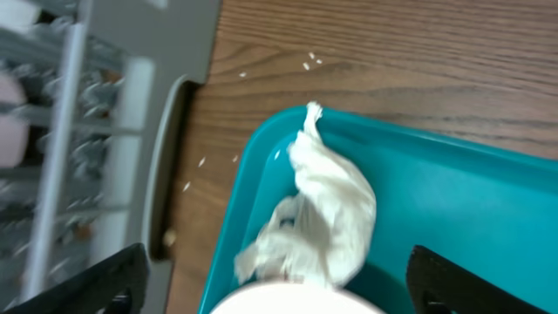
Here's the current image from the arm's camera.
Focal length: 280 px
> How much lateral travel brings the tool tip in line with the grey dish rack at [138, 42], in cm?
For the grey dish rack at [138, 42]: 8.8 centimetres to the left.
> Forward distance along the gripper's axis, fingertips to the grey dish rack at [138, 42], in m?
0.118 metres ahead.
